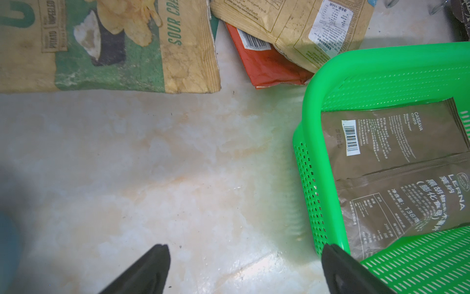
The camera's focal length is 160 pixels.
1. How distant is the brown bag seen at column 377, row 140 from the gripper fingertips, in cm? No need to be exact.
27
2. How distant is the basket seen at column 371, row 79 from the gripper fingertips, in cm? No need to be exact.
21
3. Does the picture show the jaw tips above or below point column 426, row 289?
above
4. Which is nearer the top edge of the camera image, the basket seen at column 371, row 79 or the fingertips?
the basket seen at column 371, row 79
